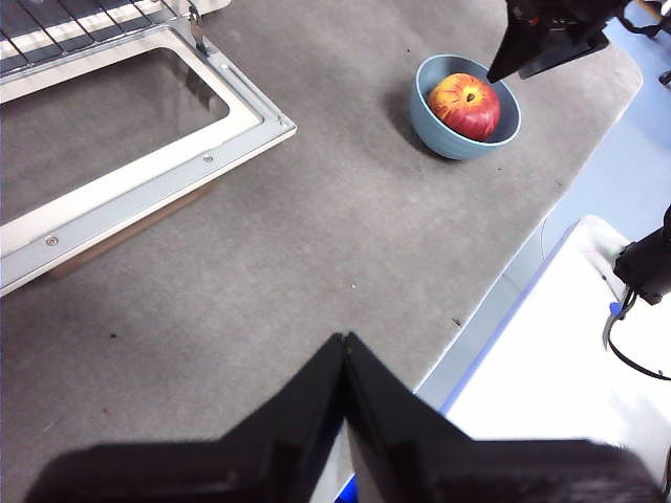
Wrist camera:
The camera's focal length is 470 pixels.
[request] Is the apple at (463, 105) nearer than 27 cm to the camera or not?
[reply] No.
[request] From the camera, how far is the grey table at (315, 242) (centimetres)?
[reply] Around 41.2 cm.
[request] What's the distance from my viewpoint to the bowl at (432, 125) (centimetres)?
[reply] Roughly 46.0 cm from the viewpoint.
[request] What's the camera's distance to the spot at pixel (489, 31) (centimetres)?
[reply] Estimated at 65.4 cm.
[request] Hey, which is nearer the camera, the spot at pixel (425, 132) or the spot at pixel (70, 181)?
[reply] The spot at pixel (70, 181) is in front.
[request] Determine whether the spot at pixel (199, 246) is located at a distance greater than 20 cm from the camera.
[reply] Yes.
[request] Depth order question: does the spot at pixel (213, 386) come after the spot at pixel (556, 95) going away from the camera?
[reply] No.
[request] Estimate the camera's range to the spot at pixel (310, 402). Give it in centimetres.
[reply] Around 9.1 cm.
